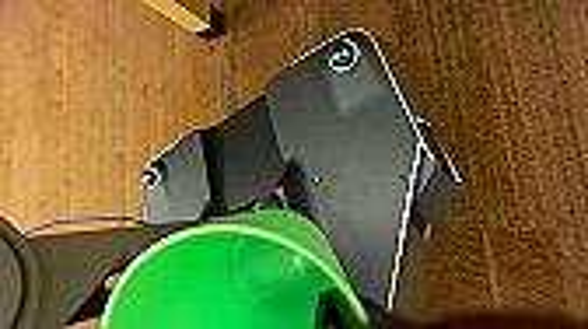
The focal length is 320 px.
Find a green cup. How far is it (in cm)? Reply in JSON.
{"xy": [243, 271], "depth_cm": 17.7}
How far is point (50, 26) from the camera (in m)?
1.717
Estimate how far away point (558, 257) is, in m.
0.607
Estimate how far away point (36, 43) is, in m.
1.780
